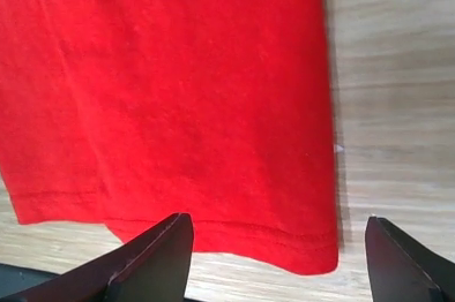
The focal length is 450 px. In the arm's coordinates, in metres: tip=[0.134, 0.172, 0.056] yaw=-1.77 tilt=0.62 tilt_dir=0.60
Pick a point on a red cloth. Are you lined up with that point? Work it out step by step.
Red cloth: at (138, 39)
Spot straight below the gripper: (326, 177)
Offset right in the image ≈ -0.087 m
Offset up in the image ≈ 0.049 m
Image right, in the arm's axes = (cos(yaw), sin(yaw)) = (cos(-1.77), sin(-1.77)) = (-0.198, -0.980)
Image up, in the arm's axes = (-sin(yaw), cos(yaw)) = (0.980, -0.198)
Move = offset right × image right + offset up × image up = -0.087 × (-0.198, -0.980) + 0.049 × (0.980, -0.198) = (0.065, 0.076) m
Target = tip + move = (0.134, 0.172) + (0.065, 0.076) = (0.199, 0.248) m
Distance to move = √(0.065² + 0.076²) = 0.100 m
Lined up (within 0.02 m)? 0.100 ≥ 0.02, so no
